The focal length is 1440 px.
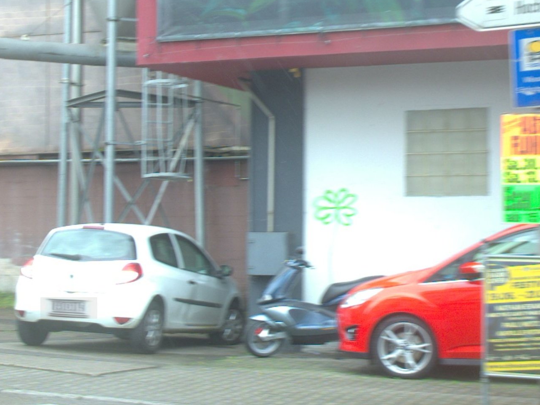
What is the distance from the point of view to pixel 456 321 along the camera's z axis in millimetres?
13948

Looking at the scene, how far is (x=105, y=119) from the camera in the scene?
26726 millimetres

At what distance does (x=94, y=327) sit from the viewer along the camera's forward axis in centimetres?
1677

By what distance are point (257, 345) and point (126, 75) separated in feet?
25.5

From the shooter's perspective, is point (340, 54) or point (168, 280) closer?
point (340, 54)

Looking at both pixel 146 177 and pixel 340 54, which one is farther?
pixel 146 177

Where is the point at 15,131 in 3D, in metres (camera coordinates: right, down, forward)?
(-4.88, -1.35, 27.52)

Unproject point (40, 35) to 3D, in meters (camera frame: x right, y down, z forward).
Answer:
(-4.38, -3.17, 27.33)

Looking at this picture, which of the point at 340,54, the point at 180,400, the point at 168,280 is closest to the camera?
the point at 180,400

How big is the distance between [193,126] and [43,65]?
14.0 ft

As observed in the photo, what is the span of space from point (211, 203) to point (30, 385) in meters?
11.6

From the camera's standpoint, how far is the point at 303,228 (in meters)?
16.9

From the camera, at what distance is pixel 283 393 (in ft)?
41.9

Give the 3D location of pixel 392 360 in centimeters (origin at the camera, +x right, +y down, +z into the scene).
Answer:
(120, 153, 1417)

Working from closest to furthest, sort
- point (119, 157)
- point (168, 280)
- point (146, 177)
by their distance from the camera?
point (168, 280) → point (119, 157) → point (146, 177)

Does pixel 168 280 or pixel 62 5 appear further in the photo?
pixel 62 5

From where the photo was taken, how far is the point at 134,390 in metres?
13.0

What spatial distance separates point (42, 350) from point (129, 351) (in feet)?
3.33

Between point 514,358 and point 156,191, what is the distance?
1546 cm

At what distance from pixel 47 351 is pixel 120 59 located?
7.70 meters

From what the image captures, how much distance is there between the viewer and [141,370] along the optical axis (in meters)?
14.5

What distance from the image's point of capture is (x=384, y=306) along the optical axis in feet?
46.9

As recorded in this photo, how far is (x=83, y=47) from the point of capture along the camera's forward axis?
23457 mm
